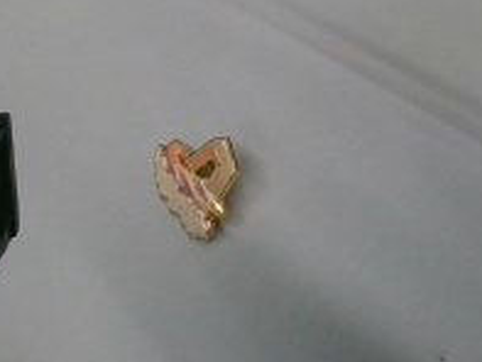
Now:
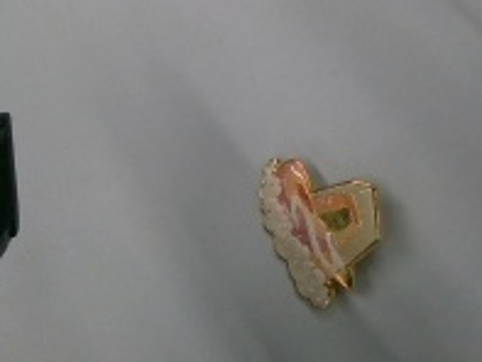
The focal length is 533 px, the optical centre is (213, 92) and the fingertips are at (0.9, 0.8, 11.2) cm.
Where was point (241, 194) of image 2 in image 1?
[136, 183]
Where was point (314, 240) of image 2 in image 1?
[194, 190]
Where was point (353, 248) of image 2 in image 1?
[219, 183]
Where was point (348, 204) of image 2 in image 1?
[212, 155]
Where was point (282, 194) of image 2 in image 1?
[168, 166]
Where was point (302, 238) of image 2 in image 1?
[186, 192]
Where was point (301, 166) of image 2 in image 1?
[178, 144]
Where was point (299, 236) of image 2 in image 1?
[184, 191]
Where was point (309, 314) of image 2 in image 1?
[198, 248]
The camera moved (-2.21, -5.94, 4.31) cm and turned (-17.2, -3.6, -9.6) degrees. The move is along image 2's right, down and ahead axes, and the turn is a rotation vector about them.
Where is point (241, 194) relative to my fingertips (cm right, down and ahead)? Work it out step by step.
Match in image 1: (136, 183)
Lens distortion: small
Corrected for the turn = (136, 183) rotated by (17.2, 3.6, 9.6) degrees = (170, 11)
Shift in y = 11 - 194 = -183 px
Pixels from centre = 11 - 92 = -81 px
Depth = (focal length * move down - pixels from centre * move ahead) / shift = (533 * (-5.94) - (-81) * 4.31) / (-183) = (-3166.02 - (-349.11)) / (-183) = -2816.91 / (-183) = 15.4 cm
Right of the camera = (x - centre x) * depth / focal length = (241 - 213) * 15.4 / 533 = 0.8 cm
Down from the camera = (y - centre y) * depth / focal length = (194 - 92) * 15.4 / 533 = 2.9 cm
Offset = (right, down, depth) - fingertips = (0.8, 2.9, 15.4) - (0.9, 0.8, 11.2) = (-0.1, 2.1, 4.2) cm
Would closing now pinch that exact spot? no
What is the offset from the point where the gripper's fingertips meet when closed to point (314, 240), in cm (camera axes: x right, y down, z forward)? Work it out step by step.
Match in image 1: (194, 190)
Lens distortion: small
Corrected for the turn = (194, 190) rotated by (17.2, 3.6, 9.6) degrees = (225, 28)
Shift in y = 28 - 240 = -212 px
Pixels from centre = 28 - 92 = -64 px
Depth = (focal length * move down - pixels from centre * move ahead) / shift = (533 * (-5.94) - (-64) * 4.31) / (-212) = (-3166.02 - (-275.84)) / (-212) = -2890.18 / (-212) = 13.6 cm
Right of the camera = (x - centre x) * depth / focal length = (314 - 213) * 13.6 / 533 = 2.6 cm
Down from the camera = (y - centre y) * depth / focal length = (240 - 92) * 13.6 / 533 = 3.8 cm
Offset = (right, down, depth) - fingertips = (2.6, 3.8, 13.6) - (0.9, 0.8, 11.2) = (1.7, 3.0, 2.4) cm
Would closing now pinch that exact spot? no
